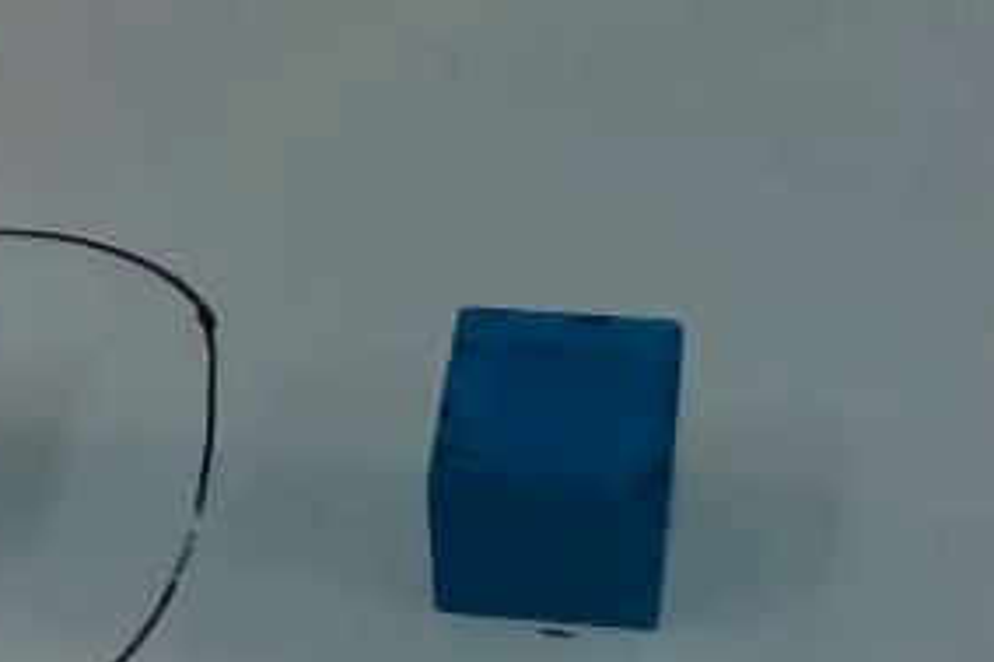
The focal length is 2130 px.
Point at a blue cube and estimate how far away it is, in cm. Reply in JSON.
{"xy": [558, 415], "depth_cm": 44.1}
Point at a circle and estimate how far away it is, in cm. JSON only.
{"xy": [36, 576], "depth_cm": 48.5}
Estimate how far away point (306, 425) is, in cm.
51.1
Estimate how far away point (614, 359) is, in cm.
45.0
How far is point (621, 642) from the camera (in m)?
0.465
